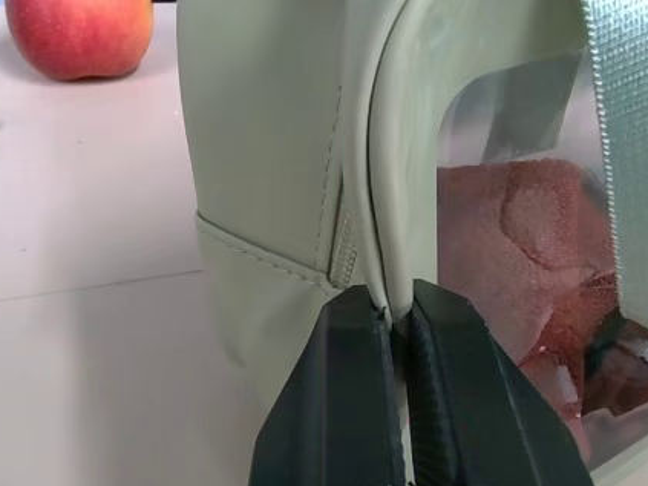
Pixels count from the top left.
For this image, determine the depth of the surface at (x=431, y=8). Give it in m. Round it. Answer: It's 0.09 m away.
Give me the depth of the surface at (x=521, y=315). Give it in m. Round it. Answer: Approximately 0.16 m.
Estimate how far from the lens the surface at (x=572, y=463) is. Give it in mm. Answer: Maybe 62 mm.
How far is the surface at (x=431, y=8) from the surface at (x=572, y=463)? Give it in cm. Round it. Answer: 6 cm
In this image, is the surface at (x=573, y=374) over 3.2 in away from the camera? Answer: Yep
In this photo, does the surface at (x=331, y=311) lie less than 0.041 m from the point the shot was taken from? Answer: Nope
